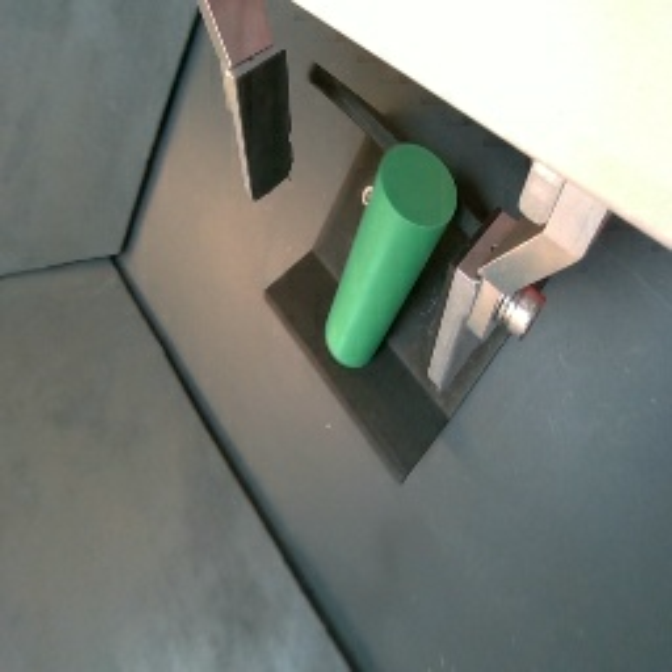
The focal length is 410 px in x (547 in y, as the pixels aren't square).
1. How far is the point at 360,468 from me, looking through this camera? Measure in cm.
About 27.3cm.
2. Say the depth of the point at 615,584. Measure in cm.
I'd say 20.2cm.
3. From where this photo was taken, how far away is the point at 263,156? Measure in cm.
14.8cm, roughly.
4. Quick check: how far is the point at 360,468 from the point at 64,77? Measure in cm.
32.3cm
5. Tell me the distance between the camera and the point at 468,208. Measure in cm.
It's roughly 18.4cm from the lens.
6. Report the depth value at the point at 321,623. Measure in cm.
I'd say 28.9cm.
